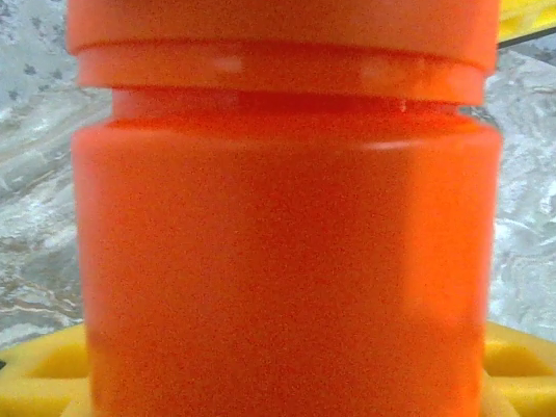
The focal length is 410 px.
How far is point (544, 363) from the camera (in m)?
0.062
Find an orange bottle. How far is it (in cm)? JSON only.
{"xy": [286, 182], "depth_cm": 4.4}
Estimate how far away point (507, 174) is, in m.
0.375
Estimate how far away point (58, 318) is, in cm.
28.2
